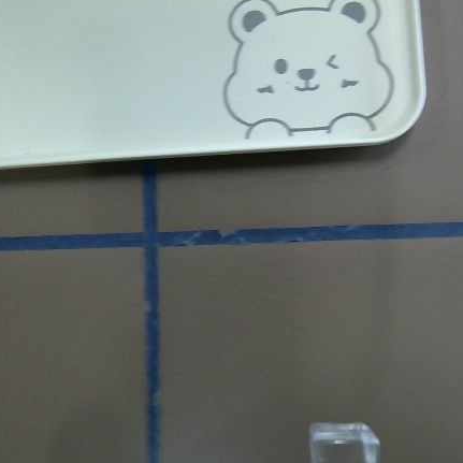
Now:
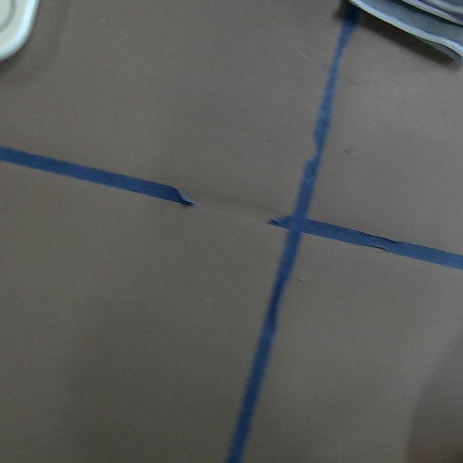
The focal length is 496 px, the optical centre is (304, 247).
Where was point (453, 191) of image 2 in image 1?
out of view
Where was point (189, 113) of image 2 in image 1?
out of view
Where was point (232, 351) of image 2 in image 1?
out of view
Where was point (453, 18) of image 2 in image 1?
out of view
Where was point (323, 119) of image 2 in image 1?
out of view
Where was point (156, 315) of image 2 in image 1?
out of view
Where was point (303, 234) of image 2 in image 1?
out of view
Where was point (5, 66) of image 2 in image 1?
[404, 139]
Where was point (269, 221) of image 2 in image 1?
out of view
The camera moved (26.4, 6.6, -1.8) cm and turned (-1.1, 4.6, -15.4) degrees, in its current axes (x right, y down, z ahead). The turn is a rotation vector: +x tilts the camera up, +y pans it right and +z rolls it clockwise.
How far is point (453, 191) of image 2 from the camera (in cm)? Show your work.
In image 1: out of view, so can't triangulate
Estimated depth ≈ 34.9 cm
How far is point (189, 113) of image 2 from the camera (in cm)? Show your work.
In image 1: out of view, so can't triangulate
Estimated depth ≈ 34.6 cm
